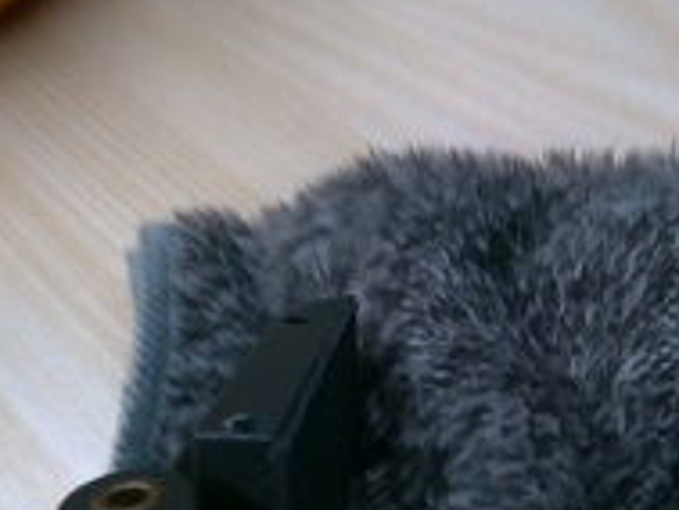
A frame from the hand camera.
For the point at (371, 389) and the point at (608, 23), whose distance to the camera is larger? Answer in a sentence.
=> Comparing the point at (608, 23) and the point at (371, 389), the more distant object is the point at (608, 23).
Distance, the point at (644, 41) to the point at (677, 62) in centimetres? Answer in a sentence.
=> The distance separating the point at (644, 41) and the point at (677, 62) is roughly 0.9 cm.
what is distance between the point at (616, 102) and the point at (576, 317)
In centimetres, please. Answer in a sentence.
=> From the point at (616, 102) to the point at (576, 317) it is 6.8 cm.
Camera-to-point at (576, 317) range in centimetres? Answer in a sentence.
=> The distance between the lens and the point at (576, 317) is 9.6 cm.
